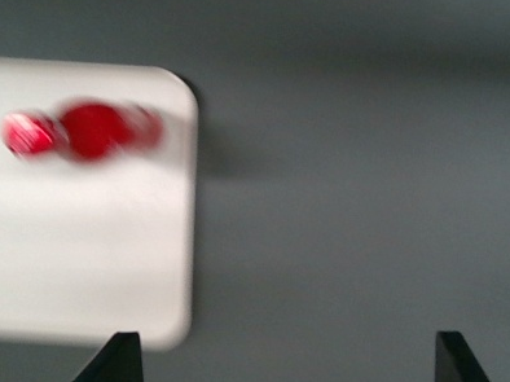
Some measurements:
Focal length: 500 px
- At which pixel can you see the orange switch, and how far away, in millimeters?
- No orange switch in view.
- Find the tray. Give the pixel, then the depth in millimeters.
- (23, 262), 485 mm
